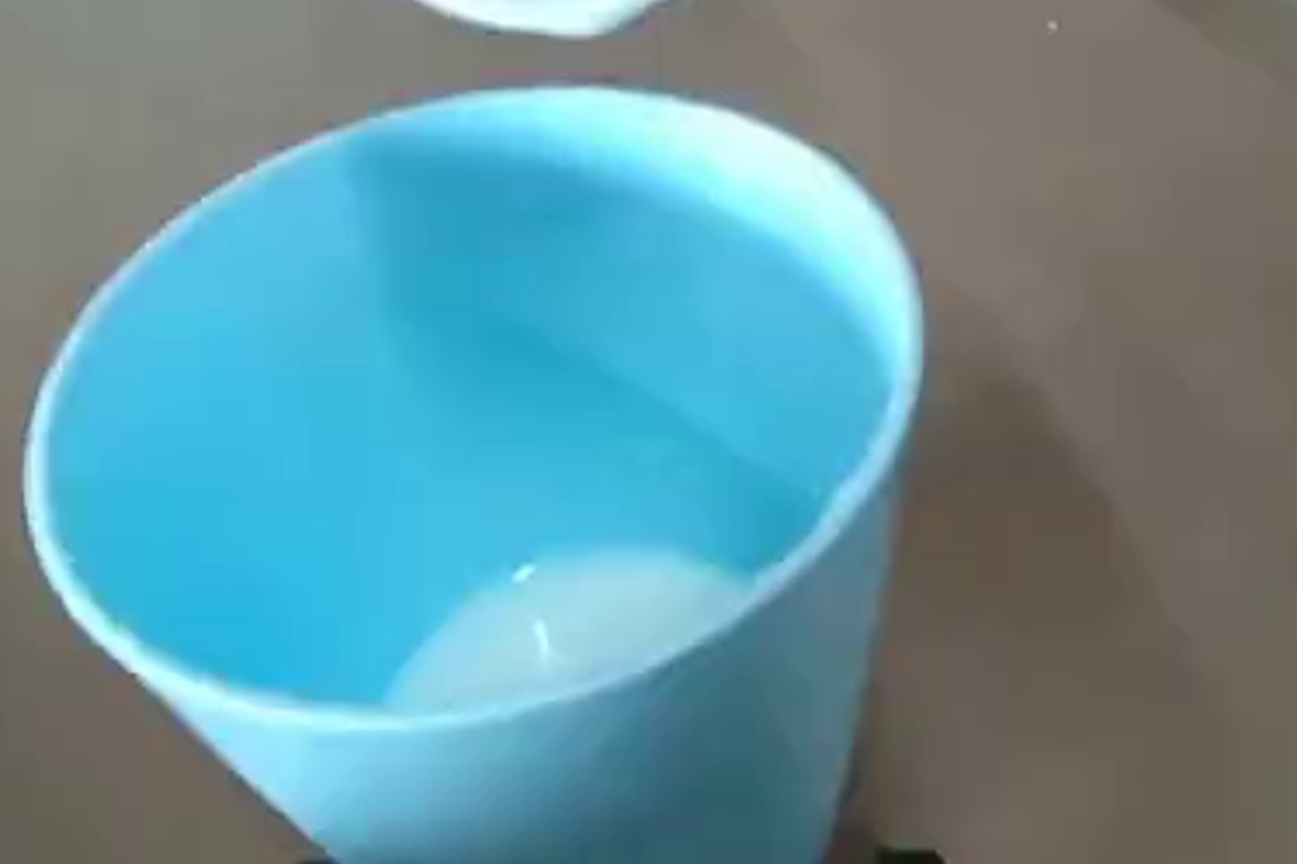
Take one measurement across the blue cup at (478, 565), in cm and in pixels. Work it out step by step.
Actual size ≈ 7.0 cm
Opposite edges: (268, 799), (837, 167)
Size in pixels = sqrt((837 - 268)^2 + (799 - 167)^2) = 850 px
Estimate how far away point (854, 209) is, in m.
0.116
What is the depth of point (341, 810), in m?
0.102
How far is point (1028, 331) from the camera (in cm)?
23.0
